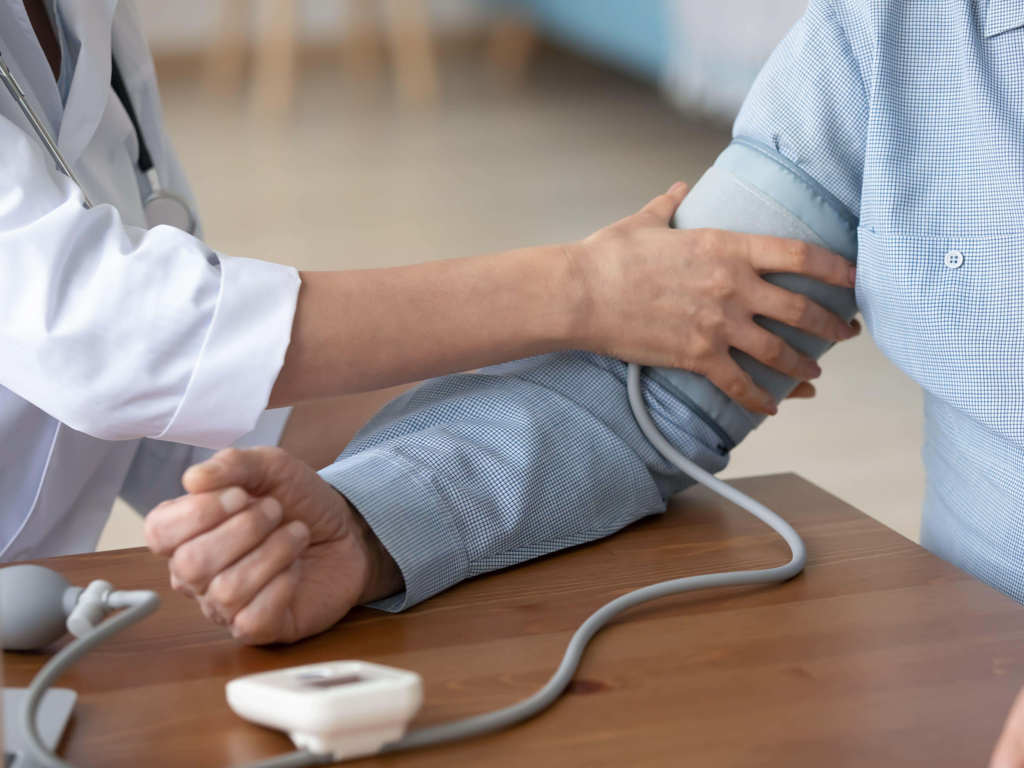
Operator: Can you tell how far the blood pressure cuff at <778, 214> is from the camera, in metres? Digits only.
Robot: 0.846
